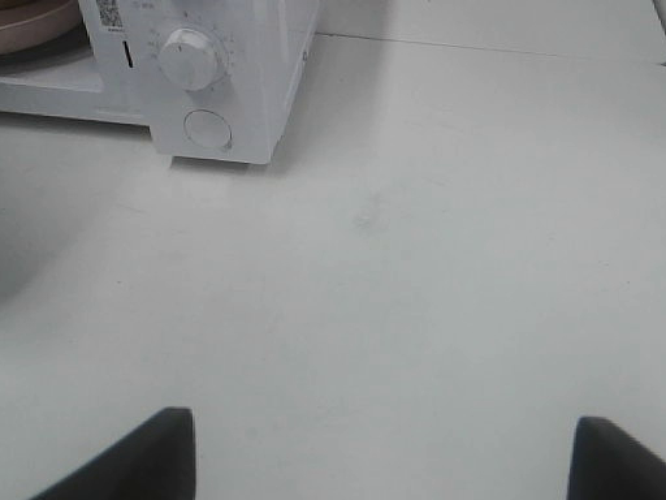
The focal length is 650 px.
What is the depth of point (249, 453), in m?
0.375
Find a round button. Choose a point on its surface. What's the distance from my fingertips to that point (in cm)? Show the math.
Where the fingertips would meet: pixel (391, 457), depth: about 12.0 cm
Round button: pixel (206, 129), depth: about 49.9 cm
Forward = object depth - fingertip depth = 49.9 - 12.0 = 37.9 cm
Right of the fingertips: about -14.1 cm
Down from the fingertips: about -15.3 cm
Straight-line distance = sqrt(forward^2 + right^2 + down^2) = sqrt(37.9^2 + (-14.1)^2 + (-15.3)^2) = 43.2 cm
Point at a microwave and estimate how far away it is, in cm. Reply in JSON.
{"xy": [206, 72], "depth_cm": 44.5}
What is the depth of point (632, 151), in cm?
57.8
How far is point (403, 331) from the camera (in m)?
0.437
